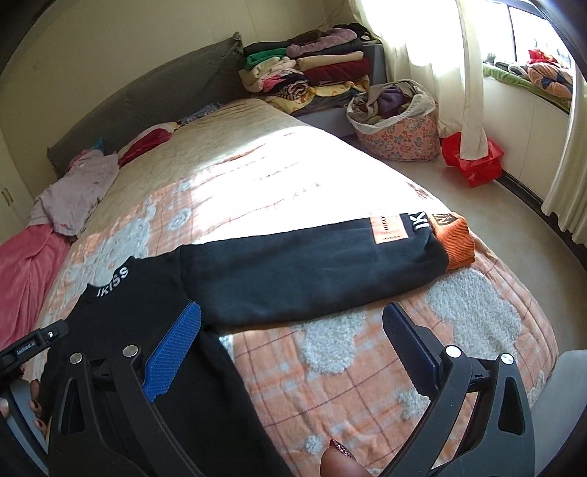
[request] Order the floral fabric basket at pixel (399,135) and the surface at (320,118) by distance to the camera: which is closest? Format: JSON
[reply] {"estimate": "floral fabric basket at pixel (399,135)"}
[request] how far is it the floral fabric basket at pixel (399,135) to the surface at (281,89)
Report lengths in inches. Format: JSON
[reply] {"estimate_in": 31.5}
[request] The surface at (257,81) — depth? Report lengths in inches. Format: JSON
[reply] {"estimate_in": 49.2}
[request] How far does the camera sit from the surface at (424,110)? Report lengths in inches. Format: JSON
[reply] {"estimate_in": 37.1}
[request] What's the z-distance of the surface at (183,146) from the camera? Report lengths in inches. Format: JSON
[reply] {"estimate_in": 33.9}
[request] depth of the surface at (281,89)
Report lengths in inches. Format: JSON
[reply] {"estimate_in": 48.8}
[request] How far is the surface at (418,317) away from the surface at (374,422)? Report lengths in inches. Format: JSON
[reply] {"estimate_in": 4.2}
